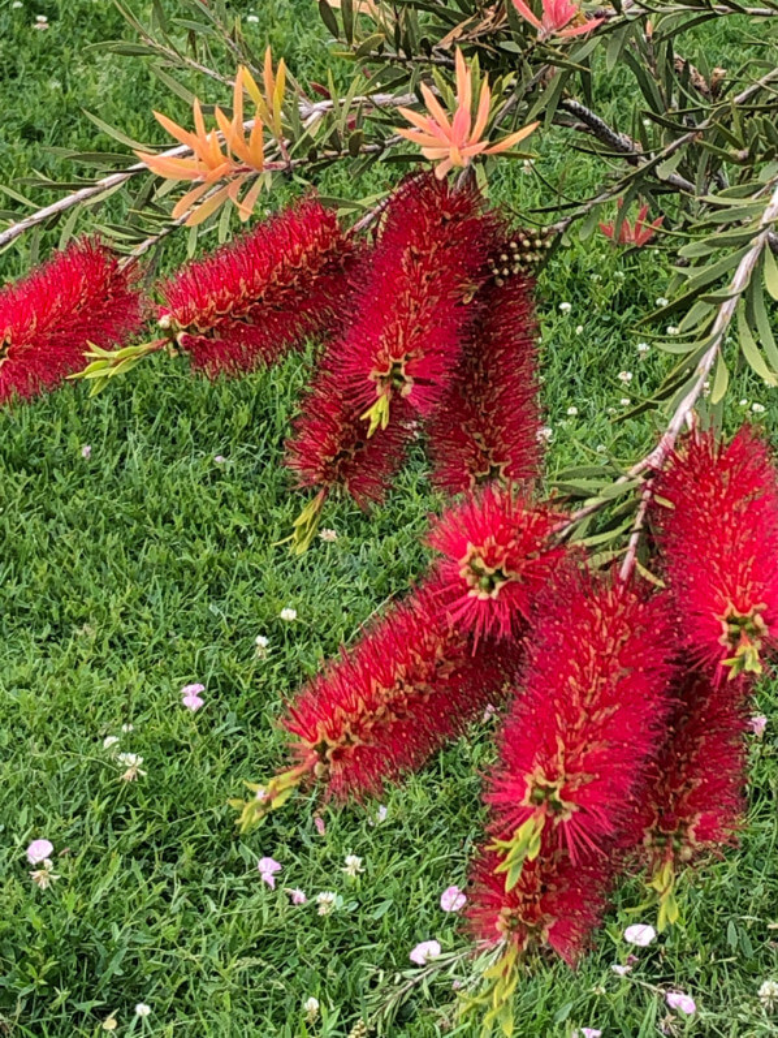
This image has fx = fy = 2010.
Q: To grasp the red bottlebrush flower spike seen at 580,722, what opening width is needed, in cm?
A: 5.2 centimeters
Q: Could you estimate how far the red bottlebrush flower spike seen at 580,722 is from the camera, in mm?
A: 682 millimeters
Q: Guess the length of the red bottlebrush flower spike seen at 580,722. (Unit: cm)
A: 11.1 centimeters
